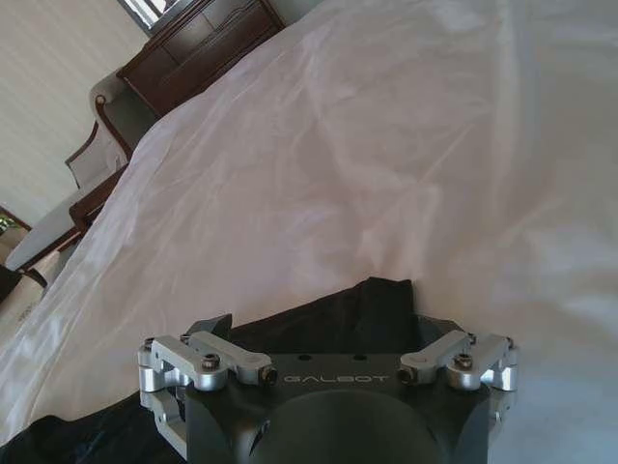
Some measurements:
How much distance separates the camera from the point at (63, 45)?
A) 289cm
B) 528cm
C) 1757cm
D) 963cm

A)

Compute the norm of the vector from the point at (121, 129) to the point at (510, 134).
A) 165cm
B) 285cm

B)

Is it the case that the point at (435, 183) lies farther from the camera than the point at (121, 129)?
A) Yes
B) No

B)

In this picture, how far from the camera is the point at (511, 257)?
A) 5cm
B) 12cm
C) 8cm
D) 21cm

D)

How far is it from the point at (238, 257) over to the point at (435, 183)?
A) 8cm
B) 20cm
C) 13cm

B)

